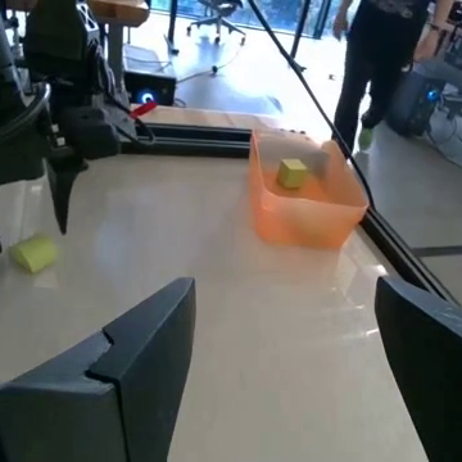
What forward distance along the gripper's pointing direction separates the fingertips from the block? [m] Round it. 0.25
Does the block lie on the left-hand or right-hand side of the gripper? left
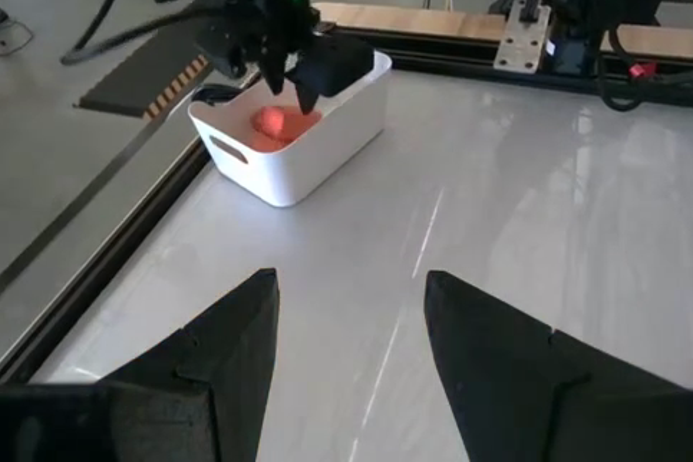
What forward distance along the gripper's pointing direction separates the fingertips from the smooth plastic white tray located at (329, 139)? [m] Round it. 0.37
